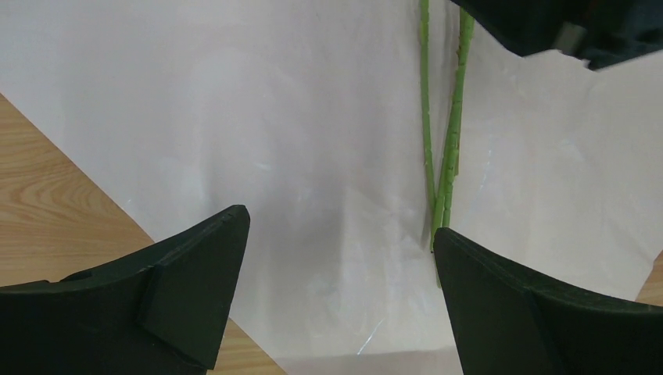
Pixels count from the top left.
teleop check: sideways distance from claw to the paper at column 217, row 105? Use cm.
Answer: 7.7 cm to the left, more or less.
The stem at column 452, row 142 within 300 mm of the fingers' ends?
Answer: Yes
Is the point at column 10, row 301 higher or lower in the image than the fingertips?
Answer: The point at column 10, row 301 is lower in the image.
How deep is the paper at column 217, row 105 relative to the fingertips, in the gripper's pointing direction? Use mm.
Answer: About 97 mm along the axis.
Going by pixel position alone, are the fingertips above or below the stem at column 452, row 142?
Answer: In the camera image, the fingertips are below the stem at column 452, row 142.
